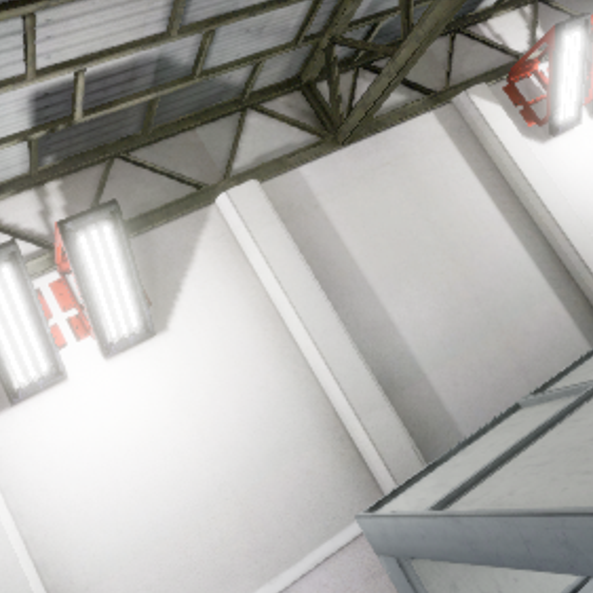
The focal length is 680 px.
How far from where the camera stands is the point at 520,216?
9.50 meters

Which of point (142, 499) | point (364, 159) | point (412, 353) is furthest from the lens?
point (364, 159)

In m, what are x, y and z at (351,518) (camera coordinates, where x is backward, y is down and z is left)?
(-7.44, 2.32, -0.54)

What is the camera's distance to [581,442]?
15.1 feet

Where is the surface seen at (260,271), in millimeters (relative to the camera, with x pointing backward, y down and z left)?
(-7785, -319, 447)

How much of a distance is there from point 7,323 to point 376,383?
4.02 m

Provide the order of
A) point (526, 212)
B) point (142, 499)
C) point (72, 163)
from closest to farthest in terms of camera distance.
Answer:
point (142, 499) → point (72, 163) → point (526, 212)

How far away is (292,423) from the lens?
7524 millimetres

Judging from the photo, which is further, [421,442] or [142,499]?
[421,442]

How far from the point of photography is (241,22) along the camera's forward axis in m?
6.88

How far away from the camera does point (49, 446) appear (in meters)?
6.60

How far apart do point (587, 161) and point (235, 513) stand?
7226mm

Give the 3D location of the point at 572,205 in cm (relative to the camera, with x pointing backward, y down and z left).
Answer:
(-988, -133, -386)

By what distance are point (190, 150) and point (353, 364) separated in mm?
3223

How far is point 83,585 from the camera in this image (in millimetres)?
6361

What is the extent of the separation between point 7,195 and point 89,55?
83.1 inches

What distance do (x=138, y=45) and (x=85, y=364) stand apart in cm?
326

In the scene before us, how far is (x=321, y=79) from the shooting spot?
29.7ft

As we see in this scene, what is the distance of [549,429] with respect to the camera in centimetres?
529

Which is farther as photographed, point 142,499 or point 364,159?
point 364,159

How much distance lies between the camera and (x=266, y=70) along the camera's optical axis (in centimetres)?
829

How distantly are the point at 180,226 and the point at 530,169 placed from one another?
4.97m
